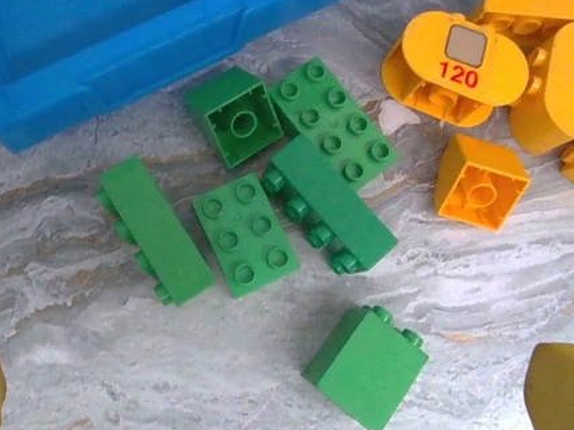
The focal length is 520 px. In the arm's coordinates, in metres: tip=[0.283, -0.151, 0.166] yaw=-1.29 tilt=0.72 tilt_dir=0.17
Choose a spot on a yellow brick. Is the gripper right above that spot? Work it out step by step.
Yellow brick: at (458, 72)
Spot straight below the gripper: (230, 345)
Error right in the image ~ 0.104 m
Error up in the image ~ 0.122 m
Image right, in the arm's axes = (cos(yaw), sin(yaw)) = (cos(-1.29), sin(-1.29)) = (0.277, -0.961)
Image up, in the arm's axes = (-sin(yaw), cos(yaw)) = (0.961, 0.277)
Move = error right * image right + error up * image up = 0.104 * (0.277, -0.961) + 0.122 * (0.961, 0.277) = (0.146, -0.066) m
Target = tip + move = (0.283, -0.151) + (0.146, -0.066) = (0.429, -0.217) m
Length of the move = sqrt(0.146**2 + (-0.066)**2) = 0.160 m
Lined up (within 0.02 m)? 0.160 >= 0.02, so no
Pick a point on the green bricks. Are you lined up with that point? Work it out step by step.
Green bricks: at (288, 187)
Spot straight below the gripper: (230, 345)
Error right in the image ~ 0.024 m
Error up in the image ~ 0.068 m
Image right, in the arm's axes = (cos(yaw), sin(yaw)) = (cos(-1.29), sin(-1.29)) = (0.277, -0.961)
Image up, in the arm's axes = (-sin(yaw), cos(yaw)) = (0.961, 0.277)
Move = error right * image right + error up * image up = 0.024 * (0.277, -0.961) + 0.068 * (0.961, 0.277) = (0.072, -0.004) m
Target = tip + move = (0.283, -0.151) + (0.072, -0.004) = (0.355, -0.155) m
Length of the move = sqrt(0.072**2 + (-0.004)**2) = 0.072 m
Lined up (within 0.02 m)? 0.072 >= 0.02, so no
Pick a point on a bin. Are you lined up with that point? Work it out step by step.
Bin: at (155, 45)
Spot straight below the gripper: (230, 345)
Error right in the image ~ -0.034 m
Error up in the image ~ 0.117 m
Image right, in the arm's axes = (cos(yaw), sin(yaw)) = (cos(-1.29), sin(-1.29)) = (0.277, -0.961)
Image up, in the arm's axes = (-sin(yaw), cos(yaw)) = (0.961, 0.277)
Move = error right * image right + error up * image up = -0.034 * (0.277, -0.961) + 0.117 * (0.961, 0.277) = (0.103, 0.065) m
Target = tip + move = (0.283, -0.151) + (0.103, 0.065) = (0.386, -0.086) m
Length of the move = sqrt(0.103**2 + 0.065**2) = 0.122 m
Lined up (within 0.02 m)? 0.122 >= 0.02, so no
